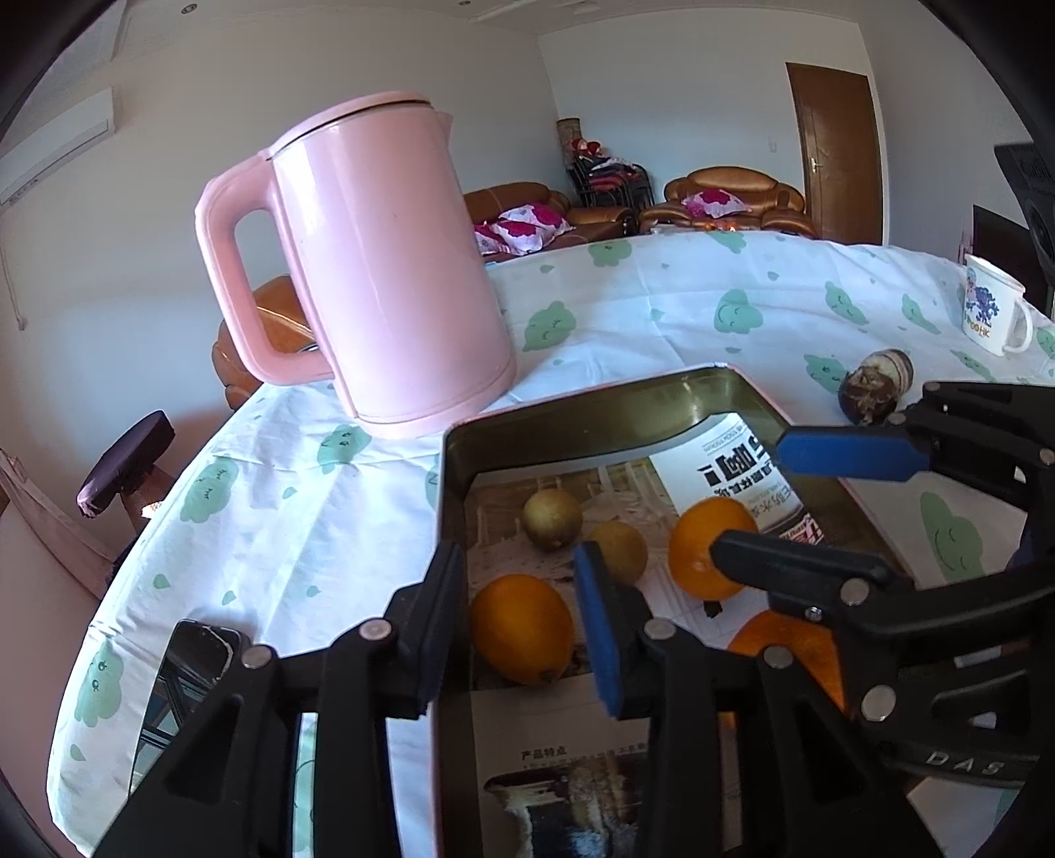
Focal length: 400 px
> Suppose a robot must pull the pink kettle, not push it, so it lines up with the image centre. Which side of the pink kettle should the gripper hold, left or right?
right
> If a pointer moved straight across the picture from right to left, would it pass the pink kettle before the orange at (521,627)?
no
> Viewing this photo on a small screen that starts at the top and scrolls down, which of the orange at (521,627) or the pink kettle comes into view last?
the orange
